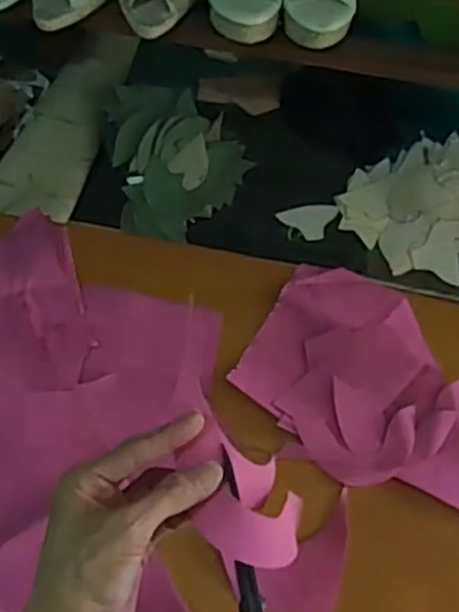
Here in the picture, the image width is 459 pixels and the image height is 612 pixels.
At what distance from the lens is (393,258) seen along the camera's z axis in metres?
1.030

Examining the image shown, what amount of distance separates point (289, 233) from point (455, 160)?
24.0 centimetres

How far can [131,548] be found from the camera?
41.2 centimetres

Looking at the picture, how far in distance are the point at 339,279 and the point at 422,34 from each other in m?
0.575

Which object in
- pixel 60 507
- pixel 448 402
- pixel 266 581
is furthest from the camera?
pixel 448 402

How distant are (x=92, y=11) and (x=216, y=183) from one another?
0.934 feet

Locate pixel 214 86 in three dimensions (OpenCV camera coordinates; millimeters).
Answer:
(-24, -343, 1180)

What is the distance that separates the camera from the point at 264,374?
0.815m

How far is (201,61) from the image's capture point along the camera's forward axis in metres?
1.191

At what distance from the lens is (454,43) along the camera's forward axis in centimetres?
122.3

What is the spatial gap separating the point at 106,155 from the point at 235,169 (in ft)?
0.590

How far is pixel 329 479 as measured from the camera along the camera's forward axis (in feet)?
2.508

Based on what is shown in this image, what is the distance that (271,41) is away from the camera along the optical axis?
867 mm

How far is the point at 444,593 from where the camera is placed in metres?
0.693

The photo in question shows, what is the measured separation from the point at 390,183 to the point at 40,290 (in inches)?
19.31

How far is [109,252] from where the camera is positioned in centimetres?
90.4

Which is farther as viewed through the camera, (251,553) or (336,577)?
(336,577)

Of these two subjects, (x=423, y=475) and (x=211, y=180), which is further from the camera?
(x=211, y=180)

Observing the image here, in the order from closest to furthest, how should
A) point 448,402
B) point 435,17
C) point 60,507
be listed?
1. point 60,507
2. point 448,402
3. point 435,17

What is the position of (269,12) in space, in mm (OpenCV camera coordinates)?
(44, -324, 834)

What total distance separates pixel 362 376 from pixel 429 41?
2.235ft

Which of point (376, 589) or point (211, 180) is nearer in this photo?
point (376, 589)

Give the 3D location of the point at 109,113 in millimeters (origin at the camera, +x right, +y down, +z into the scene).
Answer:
(-162, -262, 1023)
